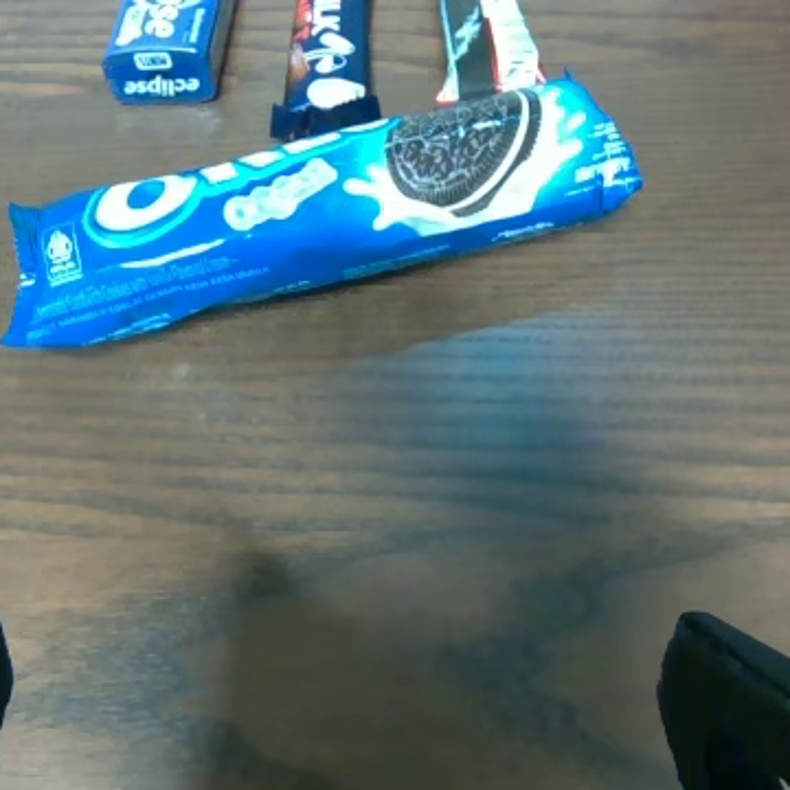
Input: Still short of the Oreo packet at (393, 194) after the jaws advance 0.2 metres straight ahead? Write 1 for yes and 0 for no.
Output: 0
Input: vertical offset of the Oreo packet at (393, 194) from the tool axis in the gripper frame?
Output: Move the gripper 36 millimetres up.
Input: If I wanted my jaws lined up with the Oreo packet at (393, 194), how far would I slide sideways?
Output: My estimate is 19 millimetres right.
